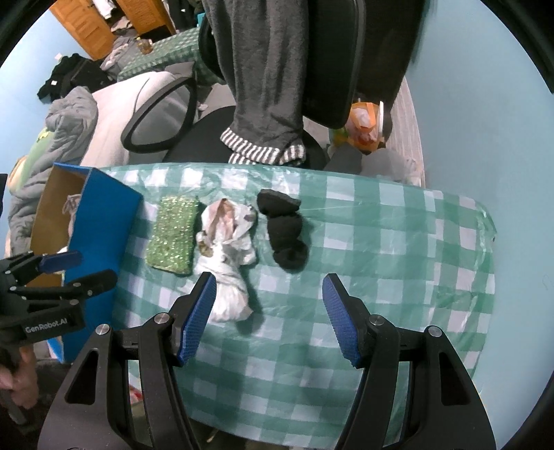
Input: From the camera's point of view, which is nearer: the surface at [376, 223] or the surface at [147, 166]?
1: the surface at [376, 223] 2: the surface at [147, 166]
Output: 1
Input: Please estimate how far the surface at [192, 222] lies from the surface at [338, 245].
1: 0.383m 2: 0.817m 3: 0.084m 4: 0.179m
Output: 4
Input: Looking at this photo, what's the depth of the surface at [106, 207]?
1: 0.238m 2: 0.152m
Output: 1
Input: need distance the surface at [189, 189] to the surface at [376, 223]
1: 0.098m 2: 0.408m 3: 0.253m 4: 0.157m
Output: 3
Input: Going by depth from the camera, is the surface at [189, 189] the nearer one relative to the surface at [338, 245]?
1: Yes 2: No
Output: 2
